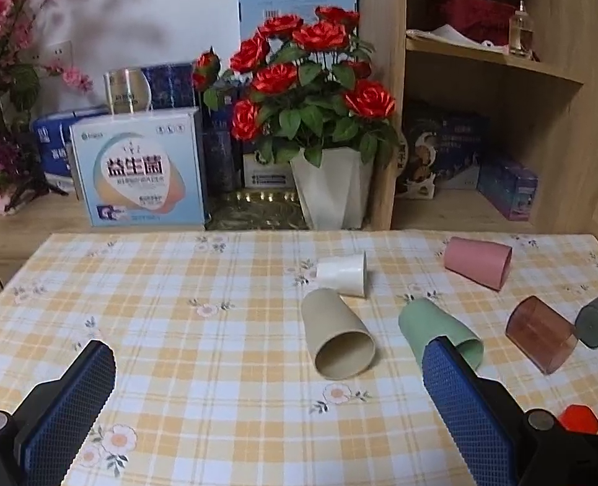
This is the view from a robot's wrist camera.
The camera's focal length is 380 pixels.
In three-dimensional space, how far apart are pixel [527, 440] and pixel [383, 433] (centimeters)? 32.4
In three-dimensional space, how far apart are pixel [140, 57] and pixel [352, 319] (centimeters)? 86.1
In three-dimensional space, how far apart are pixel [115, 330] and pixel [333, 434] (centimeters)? 31.4
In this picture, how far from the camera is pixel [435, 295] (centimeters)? 55.3
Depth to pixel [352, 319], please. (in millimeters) 418
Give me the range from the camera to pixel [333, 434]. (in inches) 13.9
